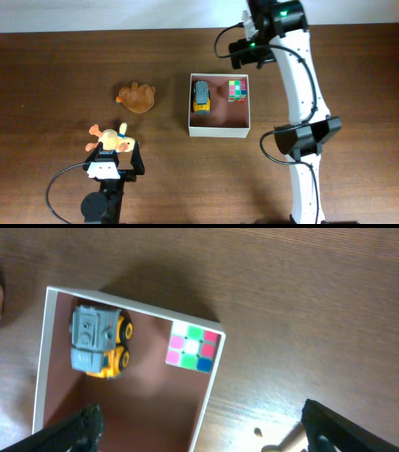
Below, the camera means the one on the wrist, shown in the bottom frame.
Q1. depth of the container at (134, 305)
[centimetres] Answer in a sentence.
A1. In camera coordinates, the container at (134, 305) has a depth of 24.4 centimetres.

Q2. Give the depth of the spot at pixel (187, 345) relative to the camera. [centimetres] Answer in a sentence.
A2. From the lens, the spot at pixel (187, 345) is about 24.5 centimetres away.

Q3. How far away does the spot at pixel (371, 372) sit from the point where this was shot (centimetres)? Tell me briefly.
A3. The depth of the spot at pixel (371, 372) is 29.4 centimetres.

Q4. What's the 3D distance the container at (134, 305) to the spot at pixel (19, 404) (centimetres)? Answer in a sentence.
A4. The vector from the container at (134, 305) to the spot at pixel (19, 404) has a length of 29.0 centimetres.

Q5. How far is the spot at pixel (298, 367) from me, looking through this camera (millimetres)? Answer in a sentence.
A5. From the viewpoint of this photo, the spot at pixel (298, 367) is 300 millimetres away.

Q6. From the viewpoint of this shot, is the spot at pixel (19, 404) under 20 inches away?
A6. Yes

